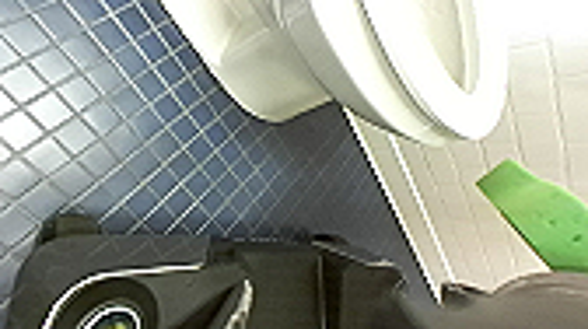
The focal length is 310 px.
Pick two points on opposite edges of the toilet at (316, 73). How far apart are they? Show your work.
Actual size ≈ 53.4 cm
Endpoints: (211, 73), (505, 73)
Apparent size = 505 − 211 = 294 px
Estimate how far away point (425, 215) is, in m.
1.057
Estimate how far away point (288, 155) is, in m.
0.799
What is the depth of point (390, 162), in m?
0.987
